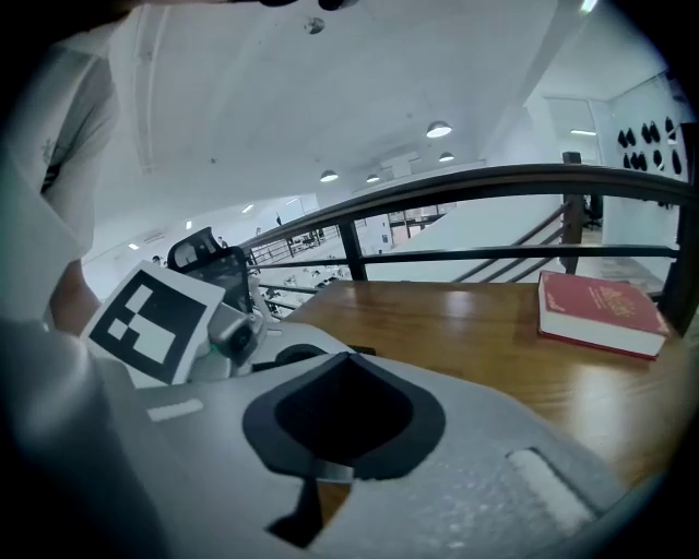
1. Quick one: the spot at pixel <375, 333> or the spot at pixel <198, 254>, which is farther out from the camera?
The spot at pixel <198, 254>.
2. Please tell me the depth of the spot at pixel <246, 321> as seen from the camera.
3.6 inches.
3. Any idea how far the spot at pixel <295, 341> is from the spot at pixel <412, 330>?
9.9 inches.
4. What's the depth to the spot at pixel <222, 177>?
112.4 inches.
5. Find the distance between the spot at pixel <412, 330> and the camera.
12.0 inches.
6. What is the depth value of the spot at pixel <488, 187>?
12.2 inches.
7. What's the camera depth reading for the spot at pixel <295, 341>?
5.0 inches.
